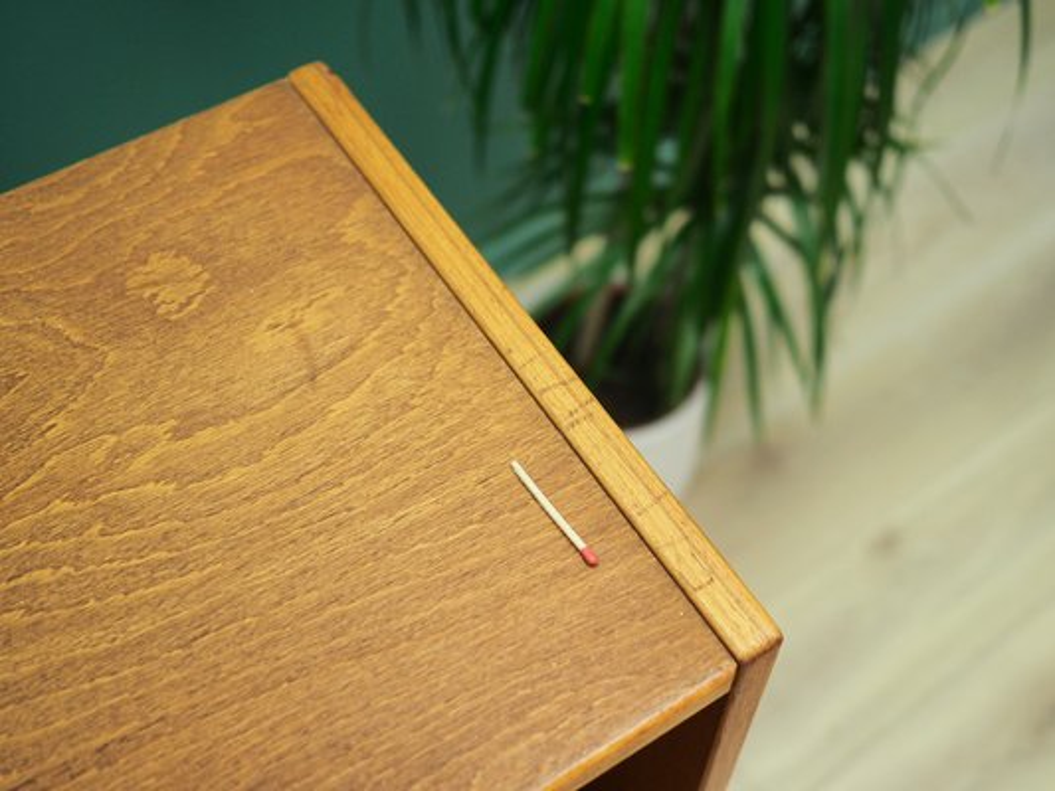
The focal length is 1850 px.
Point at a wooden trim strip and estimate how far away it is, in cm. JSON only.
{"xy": [563, 408], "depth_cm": 60.3}
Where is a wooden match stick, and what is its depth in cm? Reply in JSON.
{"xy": [557, 517], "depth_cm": 57.9}
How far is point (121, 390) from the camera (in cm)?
60.7
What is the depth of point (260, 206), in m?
0.649
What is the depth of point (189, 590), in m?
0.566
